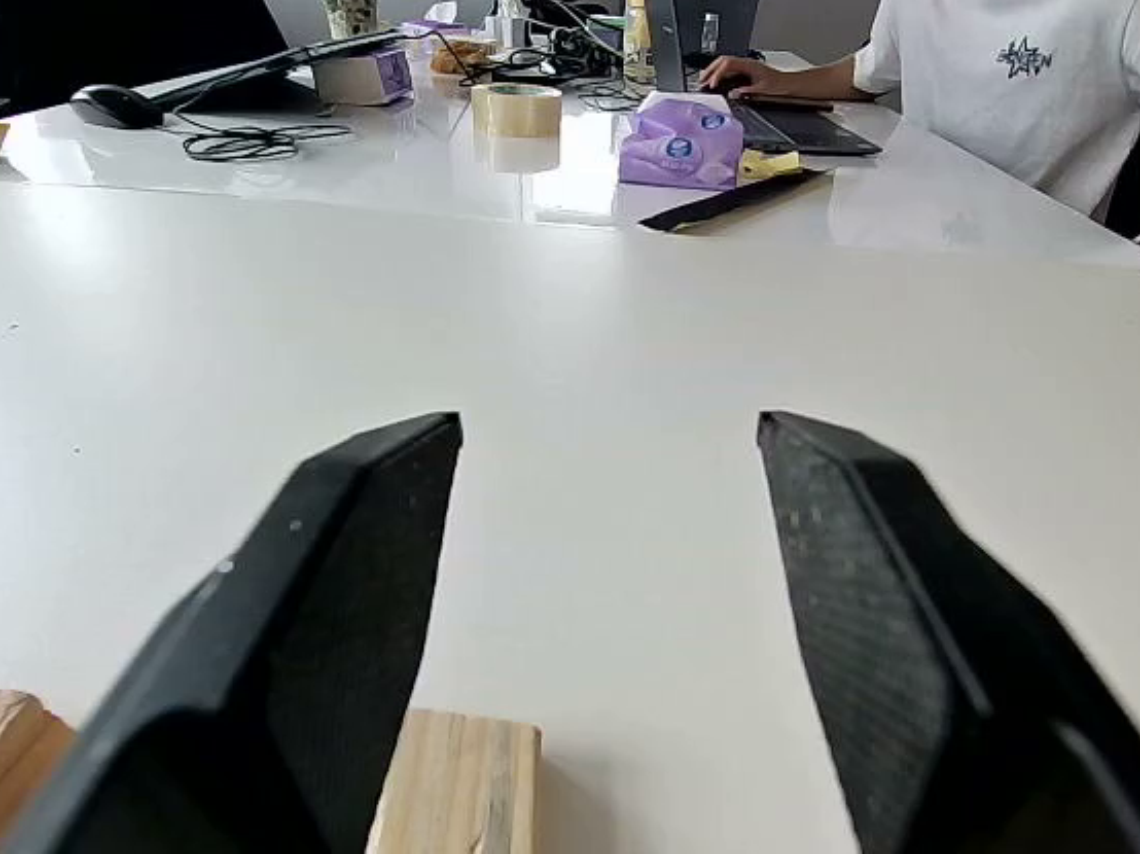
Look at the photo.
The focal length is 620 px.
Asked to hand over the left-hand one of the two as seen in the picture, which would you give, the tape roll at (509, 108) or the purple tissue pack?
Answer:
The tape roll.
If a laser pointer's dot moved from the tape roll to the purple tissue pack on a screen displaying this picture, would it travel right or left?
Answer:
Right.
